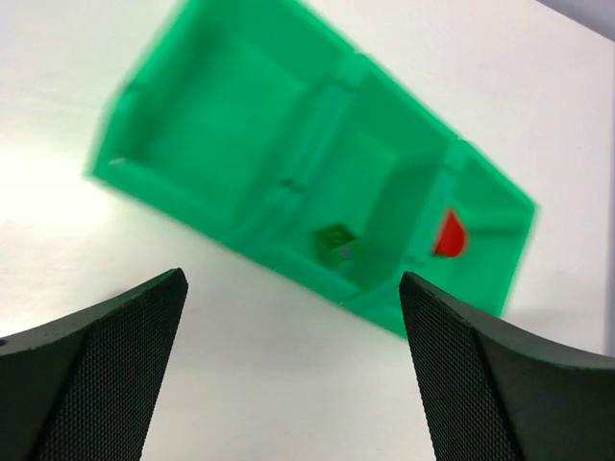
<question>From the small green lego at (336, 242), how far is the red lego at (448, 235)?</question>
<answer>4.8 inches</answer>
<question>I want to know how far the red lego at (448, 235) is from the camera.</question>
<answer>14.8 inches</answer>
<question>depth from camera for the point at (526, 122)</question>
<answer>18.9 inches</answer>
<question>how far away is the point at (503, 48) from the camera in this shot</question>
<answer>18.3 inches</answer>
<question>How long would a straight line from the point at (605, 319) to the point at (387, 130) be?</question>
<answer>18.6 inches</answer>
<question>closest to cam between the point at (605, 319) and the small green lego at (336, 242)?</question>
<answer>the small green lego at (336, 242)</answer>
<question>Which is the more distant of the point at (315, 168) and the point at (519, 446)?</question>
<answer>the point at (315, 168)</answer>
